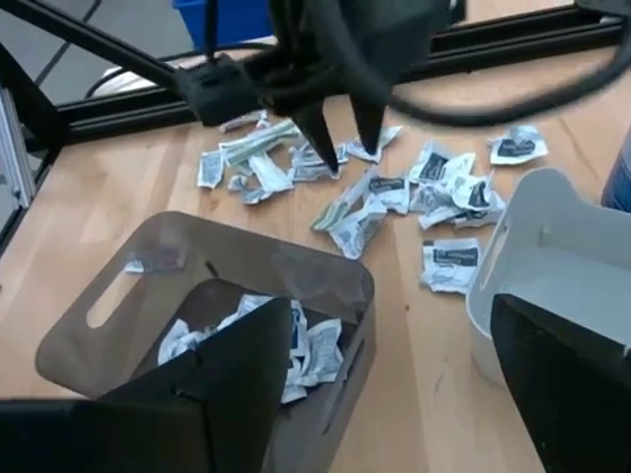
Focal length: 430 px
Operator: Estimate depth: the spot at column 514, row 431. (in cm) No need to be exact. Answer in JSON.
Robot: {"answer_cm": 26}
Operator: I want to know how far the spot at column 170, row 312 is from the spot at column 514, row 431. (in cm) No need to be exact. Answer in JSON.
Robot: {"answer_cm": 28}
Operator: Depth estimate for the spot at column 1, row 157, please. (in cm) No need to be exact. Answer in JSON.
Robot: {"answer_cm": 52}
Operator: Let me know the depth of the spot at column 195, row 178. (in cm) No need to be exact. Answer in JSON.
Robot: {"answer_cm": 49}
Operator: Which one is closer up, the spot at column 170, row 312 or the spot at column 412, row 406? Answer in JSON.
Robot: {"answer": "spot at column 412, row 406"}
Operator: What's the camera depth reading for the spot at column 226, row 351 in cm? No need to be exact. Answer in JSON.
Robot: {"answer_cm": 7}
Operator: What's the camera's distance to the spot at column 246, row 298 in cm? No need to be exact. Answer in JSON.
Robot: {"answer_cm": 33}
